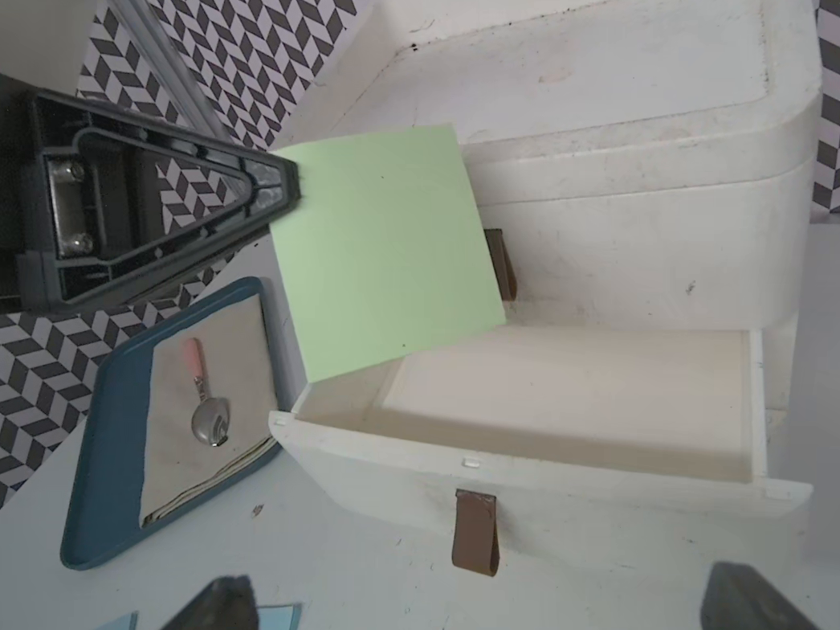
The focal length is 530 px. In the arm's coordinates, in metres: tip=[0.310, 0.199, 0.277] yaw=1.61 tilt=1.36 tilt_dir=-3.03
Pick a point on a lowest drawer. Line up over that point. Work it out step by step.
Lowest drawer: at (593, 513)
Where the gripper would land: below the picture
Gap right in the picture ≈ 0.024 m
Gap up in the picture ≈ 0.076 m
Picture right, in the arm's axes = (cos(yaw), sin(yaw)) = (cos(1.61), sin(1.61)) = (-0.039, 0.999)
Picture up, in the arm's axes = (-sin(yaw), cos(yaw)) = (-0.999, -0.039)
Move = gap right · picture right + gap up · picture up = 0.024 · (-0.039, 0.999) + 0.076 · (-0.999, -0.039) = (-0.077, 0.021) m
New position = tip + move = (0.310, 0.199) + (-0.077, 0.021) = (0.233, 0.220) m
Length of the move = √((-0.077)² + 0.021²) = 0.080 m
Lined up before moving (within 0.02 m)? 0.080 ≥ 0.02, so no
